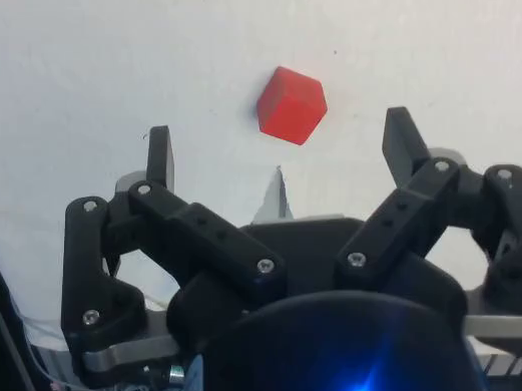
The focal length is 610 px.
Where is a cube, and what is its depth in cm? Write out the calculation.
Location: (293, 106)
Edges: (279, 137), (303, 76)
Apparent span = sqrt((303 - 279)^2 + (137 - 76)^2) = 66 px
Actual span ≈ 6.5 cm
Depth = focal length * actual span / apparent span = 610 * 6.5 / 66 = 60.1 cm
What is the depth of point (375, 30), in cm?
58.0
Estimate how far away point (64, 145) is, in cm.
67.6
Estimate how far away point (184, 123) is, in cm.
65.5
